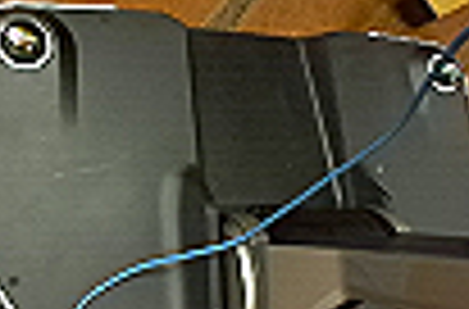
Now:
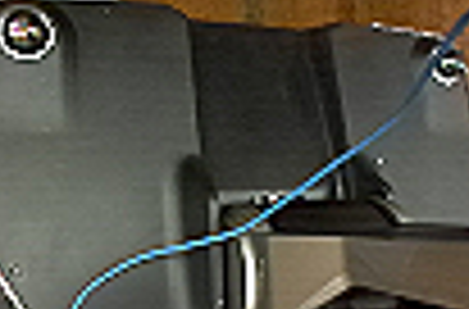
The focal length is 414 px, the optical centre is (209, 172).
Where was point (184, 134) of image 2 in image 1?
[182, 143]
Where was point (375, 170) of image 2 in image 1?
[375, 179]
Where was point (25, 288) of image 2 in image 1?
[20, 298]
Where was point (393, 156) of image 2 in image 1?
[393, 165]
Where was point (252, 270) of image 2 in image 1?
[251, 280]
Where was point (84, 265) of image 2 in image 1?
[82, 275]
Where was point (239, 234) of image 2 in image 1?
[238, 243]
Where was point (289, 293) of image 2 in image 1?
[286, 304]
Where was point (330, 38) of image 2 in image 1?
[328, 47]
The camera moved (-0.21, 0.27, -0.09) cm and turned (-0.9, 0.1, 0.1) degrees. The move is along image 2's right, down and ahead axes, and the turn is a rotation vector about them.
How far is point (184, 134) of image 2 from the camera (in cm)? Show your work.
Same point in image 1: (182, 143)
Lens distortion: small
Without the rotation = (182, 143) rotated by (0.9, -0.1, -0.1) degrees = (181, 137)
Shift in x = 181 - 184 = -3 px, too small to triangulate
Estimated depth ≈ 43.5 cm
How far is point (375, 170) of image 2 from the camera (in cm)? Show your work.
Same point in image 1: (375, 179)
Lens distortion: small
Without the rotation = (375, 179) rotated by (0.9, -0.1, -0.1) degrees = (374, 172)
Shift in y = 172 - 170 = 2 px, too small to triangulate
Estimated depth ≈ 50.8 cm
